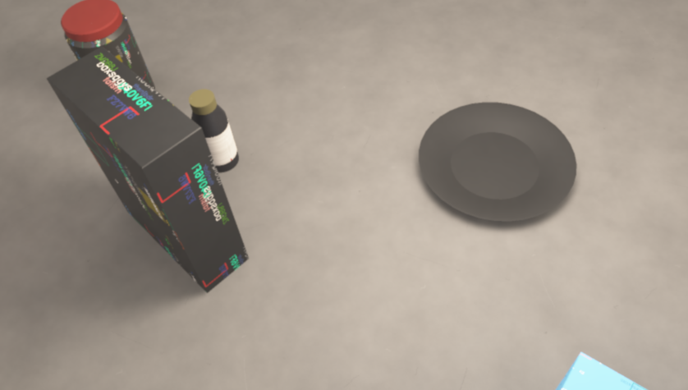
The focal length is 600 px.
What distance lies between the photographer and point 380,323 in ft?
2.10

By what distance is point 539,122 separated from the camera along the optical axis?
0.78 meters

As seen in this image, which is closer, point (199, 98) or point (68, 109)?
point (68, 109)

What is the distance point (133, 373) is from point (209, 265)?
135 millimetres

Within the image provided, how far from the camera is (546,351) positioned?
611 mm

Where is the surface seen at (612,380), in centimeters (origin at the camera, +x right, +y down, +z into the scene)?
(19.2, 13.3, 42.8)

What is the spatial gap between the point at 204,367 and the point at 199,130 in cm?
25.7

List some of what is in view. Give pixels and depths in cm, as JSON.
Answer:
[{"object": "box", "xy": [153, 164], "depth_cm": 50.1}, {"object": "plate", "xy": [497, 161], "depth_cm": 75.7}, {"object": "bottle", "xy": [214, 129], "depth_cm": 71.5}]

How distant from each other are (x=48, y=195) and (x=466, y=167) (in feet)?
1.76

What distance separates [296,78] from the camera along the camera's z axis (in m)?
0.88

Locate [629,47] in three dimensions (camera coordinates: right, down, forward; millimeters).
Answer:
(416, -216, 874)

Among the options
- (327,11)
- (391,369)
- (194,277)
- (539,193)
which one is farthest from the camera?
(327,11)

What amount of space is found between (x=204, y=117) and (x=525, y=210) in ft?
1.28

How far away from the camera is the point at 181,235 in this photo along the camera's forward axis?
581 millimetres

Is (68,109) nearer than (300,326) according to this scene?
Yes

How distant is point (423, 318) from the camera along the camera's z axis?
0.64 m

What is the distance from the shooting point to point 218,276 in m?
0.67

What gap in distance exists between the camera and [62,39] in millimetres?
961
